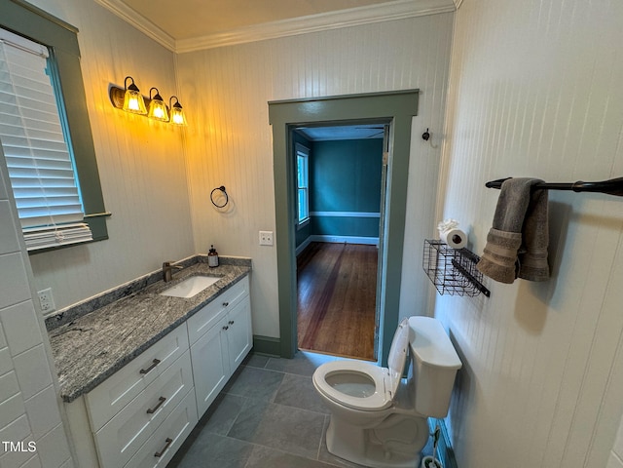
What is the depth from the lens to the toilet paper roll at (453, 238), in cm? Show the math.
Opposite edges: (440, 239), (467, 239)
Real size parallel to the image plane ≈ 13.3 cm
Size in pixels = 467 - 440 = 27 px
Focal length ≈ 250 px
Depth = focal length × real size / size in pixels = 250 × 13.3 / 27 = 123.1 cm
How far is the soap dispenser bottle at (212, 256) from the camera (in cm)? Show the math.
Opposite edges: (212, 245), (213, 267)
Real size parallel to the image plane ≈ 19.8 cm
Size in pixels = √((213 - 212)² + (267 - 245)²) = 22 px
Depth = focal length × real size / size in pixels = 250 × 19.8 / 22 = 225.0 cm
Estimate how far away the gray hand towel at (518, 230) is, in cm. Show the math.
Opposite edges: (513, 177), (513, 282)
Real size parallel to the image plane ≈ 28.4 cm
Size in pixels = 282 - 177 = 105 px
Depth = focal length × real size / size in pixels = 250 × 28.4 / 105 = 67.6 cm
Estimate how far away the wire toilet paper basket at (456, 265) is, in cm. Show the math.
Opposite edges: (424, 240), (489, 296)
Real size parallel to the image plane ≈ 43.6 cm
Size in pixels = √((489 - 424)² + (296 - 240)²) = 86 px
Depth = focal length × real size / size in pixels = 250 × 43.6 / 86 = 126.7 cm
